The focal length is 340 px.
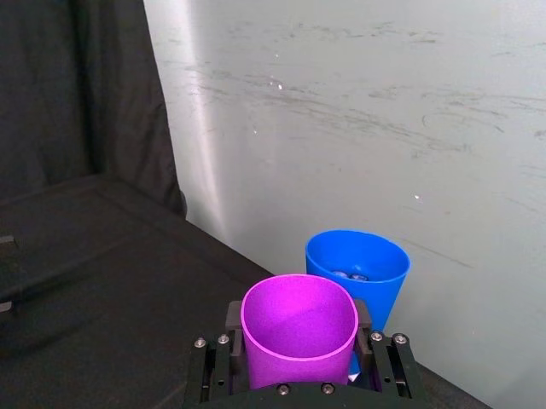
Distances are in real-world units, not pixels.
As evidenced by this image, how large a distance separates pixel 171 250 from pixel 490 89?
495 millimetres

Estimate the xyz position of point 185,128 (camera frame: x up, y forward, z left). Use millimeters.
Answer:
(237, 1037, 268)

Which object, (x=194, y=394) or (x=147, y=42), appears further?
(x=147, y=42)

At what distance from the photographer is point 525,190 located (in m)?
0.445

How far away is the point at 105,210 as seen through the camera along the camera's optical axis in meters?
0.620

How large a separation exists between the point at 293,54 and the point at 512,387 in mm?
705

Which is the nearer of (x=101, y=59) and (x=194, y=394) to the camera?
(x=194, y=394)

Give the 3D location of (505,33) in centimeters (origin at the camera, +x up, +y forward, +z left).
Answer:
(20.6, 40.0, -28.0)

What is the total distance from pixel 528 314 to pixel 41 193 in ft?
2.952

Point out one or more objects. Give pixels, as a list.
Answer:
- blue wall [363, 265]

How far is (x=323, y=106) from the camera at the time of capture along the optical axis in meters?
0.632

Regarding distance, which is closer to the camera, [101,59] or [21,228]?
[21,228]

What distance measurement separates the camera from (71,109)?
697 millimetres

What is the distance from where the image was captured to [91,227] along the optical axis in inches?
22.46

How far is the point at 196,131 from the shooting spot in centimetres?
98.9

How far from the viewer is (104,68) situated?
0.743m

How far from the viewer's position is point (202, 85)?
2.921 feet

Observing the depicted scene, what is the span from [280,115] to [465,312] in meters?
0.516
